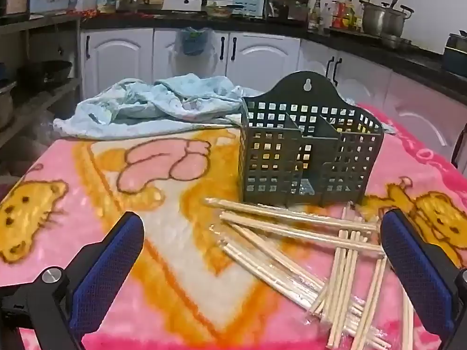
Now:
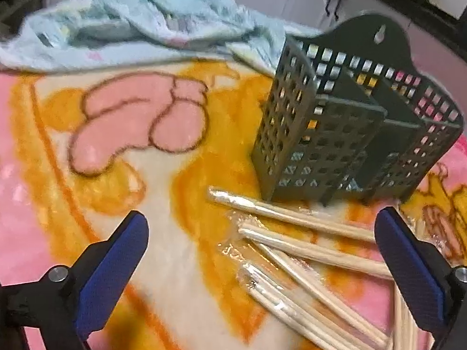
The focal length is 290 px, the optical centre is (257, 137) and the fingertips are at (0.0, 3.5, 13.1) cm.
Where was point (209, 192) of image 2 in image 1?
[204, 199]
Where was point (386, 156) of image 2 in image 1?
[322, 165]
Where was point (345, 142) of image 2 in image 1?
[282, 156]
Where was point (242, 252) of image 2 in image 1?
[222, 229]
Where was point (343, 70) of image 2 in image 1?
[287, 115]
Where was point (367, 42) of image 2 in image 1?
[299, 93]
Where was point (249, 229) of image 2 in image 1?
[225, 215]
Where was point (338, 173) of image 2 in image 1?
[287, 180]
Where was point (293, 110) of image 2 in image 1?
[245, 141]
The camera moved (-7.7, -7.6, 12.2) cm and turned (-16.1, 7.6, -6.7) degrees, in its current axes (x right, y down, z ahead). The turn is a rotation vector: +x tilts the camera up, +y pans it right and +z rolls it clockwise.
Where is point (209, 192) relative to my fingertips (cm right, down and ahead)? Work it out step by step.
In image 1: (204, 199)
Lens distortion: small
Corrected for the turn = (204, 199) rotated by (16.1, -7.6, 6.7) degrees = (162, 108)
Shift in y = 108 − 192 = -84 px
Pixels from centre = 108 − 137 = -29 px
Depth = (focal length × move down − pixels from centre × move ahead) ÷ shift = (290 × (-7.6) − (-29) × 12.2) ÷ (-84) = (-2204 − (-353.8)) ÷ (-84) = -1850.2 ÷ (-84) = 22.0 cm
Right of the camera = (x − centre x) × depth ÷ focal length = (209 − 257) × 22.0 ÷ 290 = -3.6 cm
Down from the camera = (y − centre y) × depth ÷ focal length = (192 − 137) × 22.0 ÷ 290 = 4.2 cm
Offset = (right, down, depth) − fingertips = (-3.6, 4.2, 22.0) − (0.0, 3.5, 13.1) = (-3.6, 0.7, 8.9) cm
Is that point where the fingertips would close? no
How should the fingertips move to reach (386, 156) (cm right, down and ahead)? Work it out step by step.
In image 1: (322, 165)
Lens distortion: too large to triangulate
Depth by eye ≈ 23.1 cm
Right of the camera ≈ 11.1 cm
Down from the camera ≈ 1.6 cm
Offset = (right, down, depth) − fingertips = (11.1, 1.6, 23.1) − (0.0, 3.5, 13.1) = (11.1, -1.9, 10.0) cm
Is that point where the fingertips would close? no
